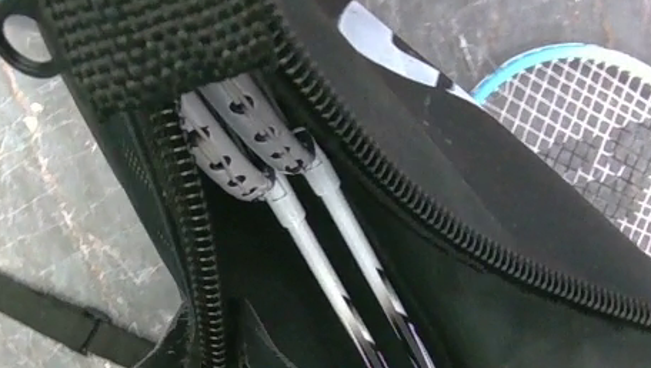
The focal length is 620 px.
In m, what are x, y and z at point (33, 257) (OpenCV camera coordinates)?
(-0.142, 0.035, 0.281)

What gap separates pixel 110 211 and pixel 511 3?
0.803ft

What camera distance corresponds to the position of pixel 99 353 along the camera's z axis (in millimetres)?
294

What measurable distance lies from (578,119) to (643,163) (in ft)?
0.191

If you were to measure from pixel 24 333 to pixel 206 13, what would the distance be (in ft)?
0.890

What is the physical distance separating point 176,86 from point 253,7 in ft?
0.038

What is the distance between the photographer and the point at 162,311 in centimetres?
30.7

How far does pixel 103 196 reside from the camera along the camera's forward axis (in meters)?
0.292

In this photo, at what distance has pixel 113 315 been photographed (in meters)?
0.298

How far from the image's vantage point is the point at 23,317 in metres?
0.279

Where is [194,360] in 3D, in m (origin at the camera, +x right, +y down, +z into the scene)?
(-0.022, 0.030, 0.100)

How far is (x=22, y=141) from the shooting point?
0.275m

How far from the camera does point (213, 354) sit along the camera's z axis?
10.2 centimetres

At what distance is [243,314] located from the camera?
124 millimetres

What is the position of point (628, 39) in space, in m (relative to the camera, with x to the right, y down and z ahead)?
(0.173, -0.083, 0.400)

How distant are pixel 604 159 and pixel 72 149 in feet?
0.983

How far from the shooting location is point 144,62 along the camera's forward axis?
0.065 meters

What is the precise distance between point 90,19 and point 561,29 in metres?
0.362
